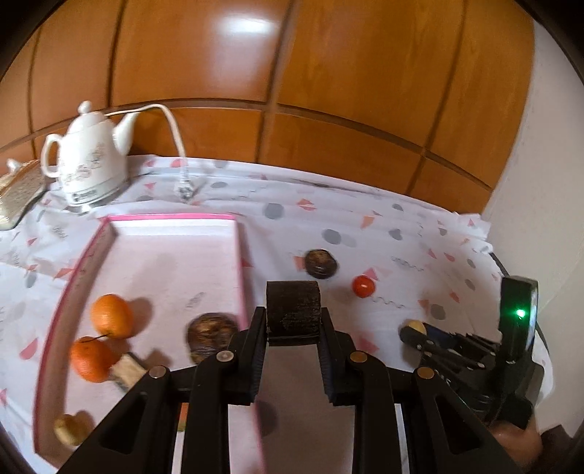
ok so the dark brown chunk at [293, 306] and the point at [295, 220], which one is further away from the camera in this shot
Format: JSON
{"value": "point at [295, 220]"}

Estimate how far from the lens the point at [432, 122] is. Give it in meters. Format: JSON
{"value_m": 0.386}

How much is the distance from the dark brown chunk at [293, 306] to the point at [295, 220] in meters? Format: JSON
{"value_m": 0.256}

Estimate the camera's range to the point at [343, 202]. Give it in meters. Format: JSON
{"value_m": 0.431}

